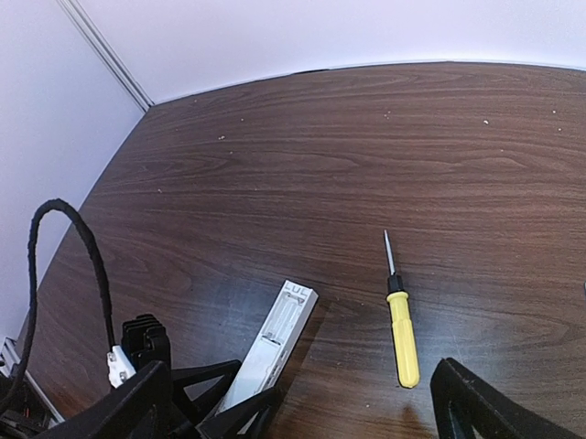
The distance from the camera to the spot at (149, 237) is 43.6 cm.
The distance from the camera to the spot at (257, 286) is 32.5 cm.
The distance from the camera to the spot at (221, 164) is 47.2 cm.
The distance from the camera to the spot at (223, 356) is 29.1 cm.
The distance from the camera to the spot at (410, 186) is 33.0 cm.
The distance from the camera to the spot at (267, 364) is 25.0 cm.
